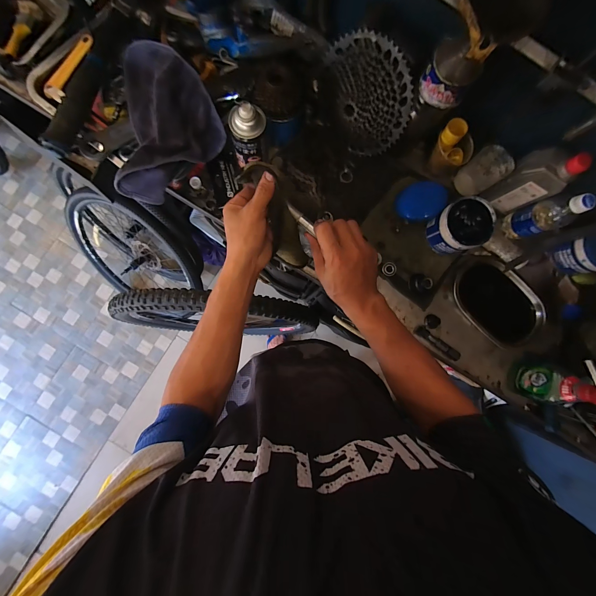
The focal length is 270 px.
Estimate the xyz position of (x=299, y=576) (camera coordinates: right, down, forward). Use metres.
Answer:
(0.001, 0.156, 0.153)

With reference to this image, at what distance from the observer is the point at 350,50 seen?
0.49 m

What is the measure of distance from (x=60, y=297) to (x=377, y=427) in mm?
1754

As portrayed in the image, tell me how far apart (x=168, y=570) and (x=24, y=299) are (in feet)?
5.98

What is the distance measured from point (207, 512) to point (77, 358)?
5.344 feet

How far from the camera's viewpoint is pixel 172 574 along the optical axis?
160 mm

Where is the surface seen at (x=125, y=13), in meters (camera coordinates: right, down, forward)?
(-0.320, -0.529, 0.505)

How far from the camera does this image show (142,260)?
116.8 centimetres

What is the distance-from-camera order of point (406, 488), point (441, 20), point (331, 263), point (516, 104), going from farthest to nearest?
point (516, 104) → point (441, 20) → point (331, 263) → point (406, 488)

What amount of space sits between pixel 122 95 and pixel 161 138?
124mm

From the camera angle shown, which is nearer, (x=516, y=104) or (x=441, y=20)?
(x=441, y=20)

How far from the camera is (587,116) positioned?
0.42m

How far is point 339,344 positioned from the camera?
1404mm

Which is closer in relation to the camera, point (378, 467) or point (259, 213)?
point (378, 467)

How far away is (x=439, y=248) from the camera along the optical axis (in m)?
0.59

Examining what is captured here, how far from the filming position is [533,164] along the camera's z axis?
0.50 metres

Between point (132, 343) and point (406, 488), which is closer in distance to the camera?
point (406, 488)

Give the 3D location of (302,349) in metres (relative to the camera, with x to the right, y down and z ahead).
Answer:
(0.009, 0.105, 0.552)

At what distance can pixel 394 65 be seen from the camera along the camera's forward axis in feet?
1.52

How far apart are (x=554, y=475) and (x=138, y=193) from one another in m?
1.40

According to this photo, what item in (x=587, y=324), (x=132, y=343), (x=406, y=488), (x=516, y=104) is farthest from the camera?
(x=132, y=343)

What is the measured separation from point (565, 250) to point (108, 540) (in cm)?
85.9

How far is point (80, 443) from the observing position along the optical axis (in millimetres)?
1355
